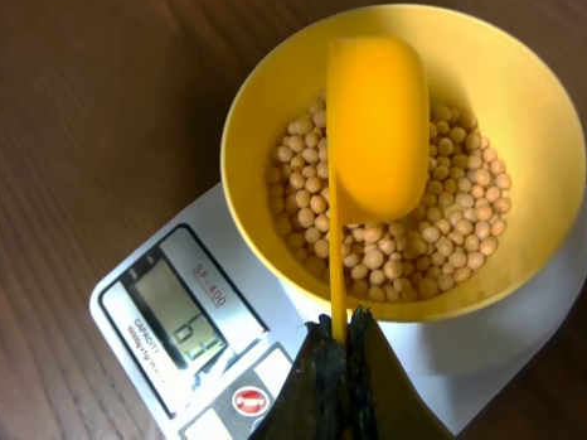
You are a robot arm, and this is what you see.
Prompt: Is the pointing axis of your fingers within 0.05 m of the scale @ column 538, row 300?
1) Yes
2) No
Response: 2)

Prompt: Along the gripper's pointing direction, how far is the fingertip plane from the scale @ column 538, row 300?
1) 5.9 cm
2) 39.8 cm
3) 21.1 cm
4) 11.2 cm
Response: 1)

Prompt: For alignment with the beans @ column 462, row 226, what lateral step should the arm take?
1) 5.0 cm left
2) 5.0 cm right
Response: 2)

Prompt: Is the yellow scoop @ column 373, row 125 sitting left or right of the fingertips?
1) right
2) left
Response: 1)

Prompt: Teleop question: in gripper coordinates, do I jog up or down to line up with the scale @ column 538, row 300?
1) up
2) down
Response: 2)

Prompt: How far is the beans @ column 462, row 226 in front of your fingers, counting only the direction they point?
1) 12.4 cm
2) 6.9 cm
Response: 2)

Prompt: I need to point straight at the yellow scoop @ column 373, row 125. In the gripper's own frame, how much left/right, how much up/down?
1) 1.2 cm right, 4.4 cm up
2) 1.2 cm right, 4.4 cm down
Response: 1)

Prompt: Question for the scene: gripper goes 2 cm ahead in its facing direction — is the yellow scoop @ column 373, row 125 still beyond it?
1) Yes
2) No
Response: 1)

